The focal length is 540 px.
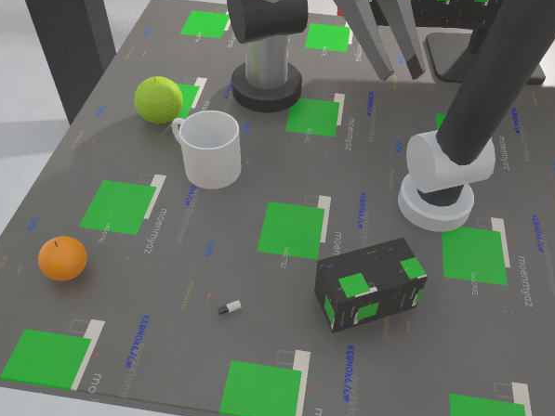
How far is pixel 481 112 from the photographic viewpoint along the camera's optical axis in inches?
25.19

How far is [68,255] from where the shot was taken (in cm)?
71.8

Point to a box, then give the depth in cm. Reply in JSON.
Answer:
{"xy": [368, 284], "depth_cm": 66.3}

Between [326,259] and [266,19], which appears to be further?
[266,19]

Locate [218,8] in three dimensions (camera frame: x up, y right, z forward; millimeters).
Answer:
(450, -134, 1231)

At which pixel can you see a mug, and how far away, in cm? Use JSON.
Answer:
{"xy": [211, 161], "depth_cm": 82.0}

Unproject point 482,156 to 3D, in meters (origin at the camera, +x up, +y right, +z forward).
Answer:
(0.070, 0.279, 0.735)

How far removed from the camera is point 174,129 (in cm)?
88.5

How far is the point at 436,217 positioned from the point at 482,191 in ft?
0.440

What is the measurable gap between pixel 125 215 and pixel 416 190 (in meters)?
0.442

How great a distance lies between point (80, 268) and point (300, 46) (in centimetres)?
65.8

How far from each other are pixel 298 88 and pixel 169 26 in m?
0.373

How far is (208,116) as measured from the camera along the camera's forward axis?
2.843ft

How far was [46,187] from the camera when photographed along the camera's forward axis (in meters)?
0.865

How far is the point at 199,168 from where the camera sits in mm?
835

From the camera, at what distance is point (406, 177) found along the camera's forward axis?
2.754 ft

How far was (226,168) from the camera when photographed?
2.764ft
